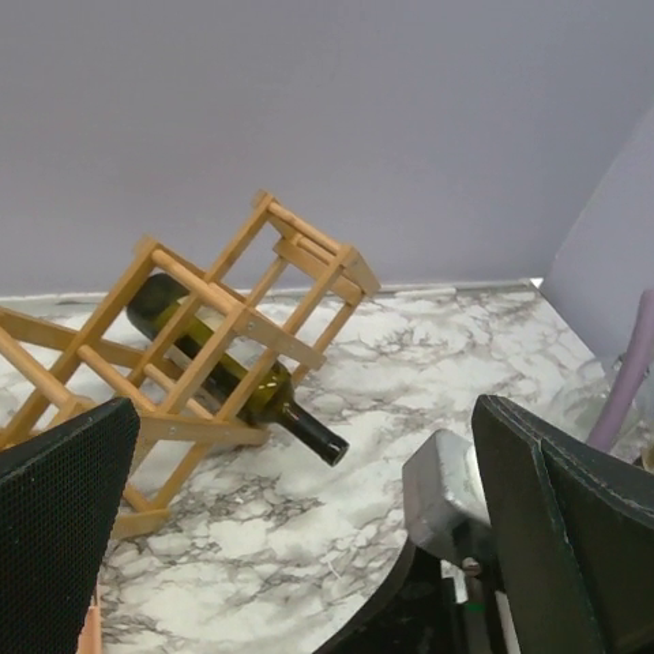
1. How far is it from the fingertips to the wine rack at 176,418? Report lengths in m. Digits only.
0.341
